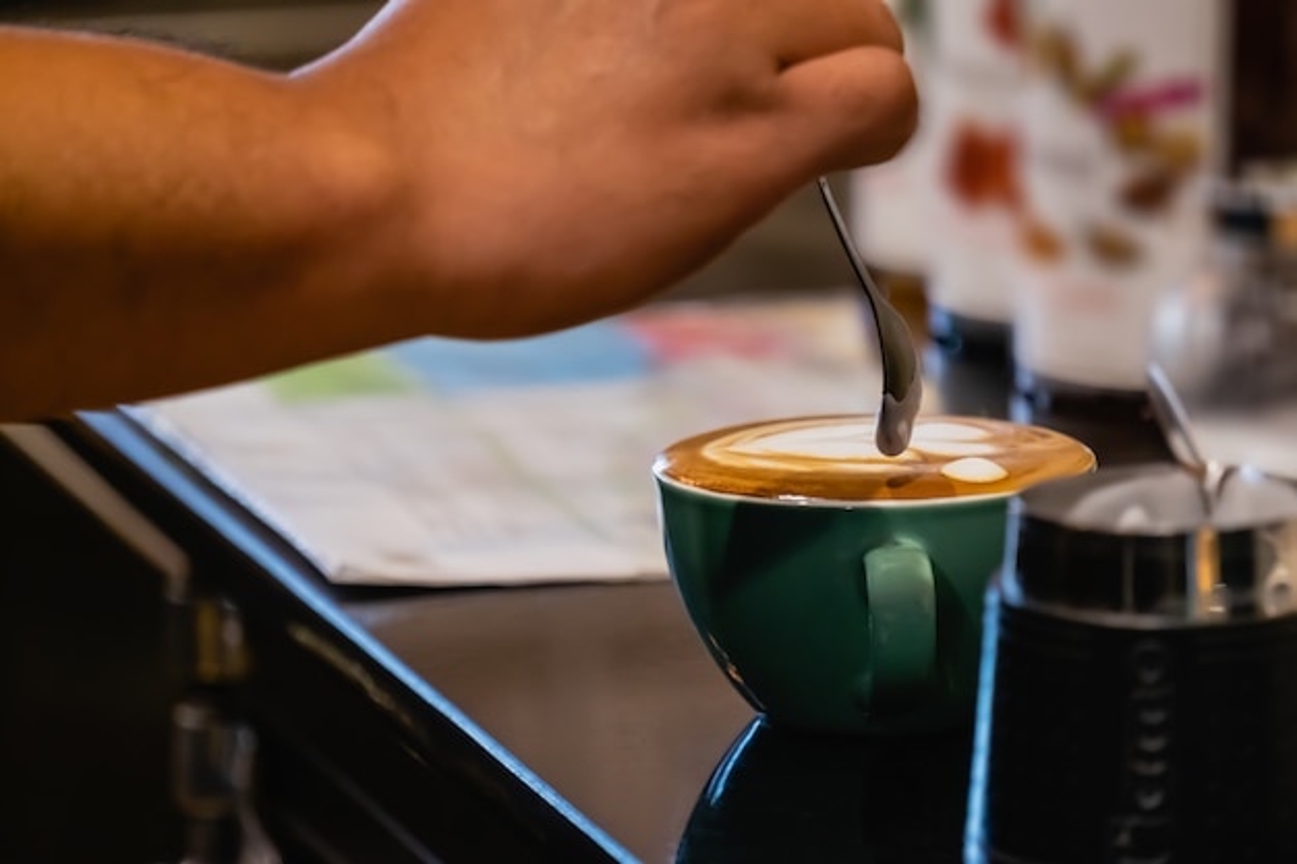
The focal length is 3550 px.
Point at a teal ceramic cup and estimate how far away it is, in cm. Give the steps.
Position in the image: (848, 558)
Endpoints: (682, 595), (1092, 467)
Apparent size = sqrt((1092 - 682)**2 + (595 - 467)**2) = 430 px
Real size ~ 10.2 cm
Distance from the camera = focal length * real size / apparent size = 3550 * 10.2 / 430 = 84.2 cm
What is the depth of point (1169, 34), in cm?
123.9
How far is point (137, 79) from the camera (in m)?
0.78
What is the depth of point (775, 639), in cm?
84.5
